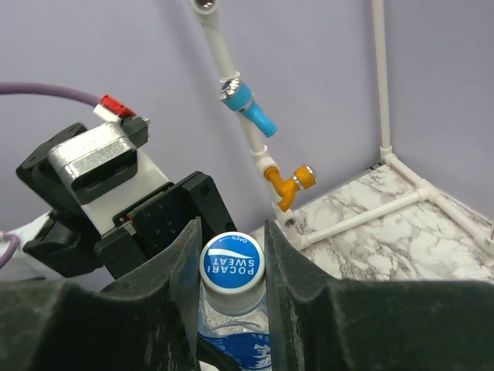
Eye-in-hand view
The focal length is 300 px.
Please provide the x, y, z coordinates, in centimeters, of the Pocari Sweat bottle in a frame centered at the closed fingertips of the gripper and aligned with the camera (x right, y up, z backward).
(-0.3, -4.9, -0.3)
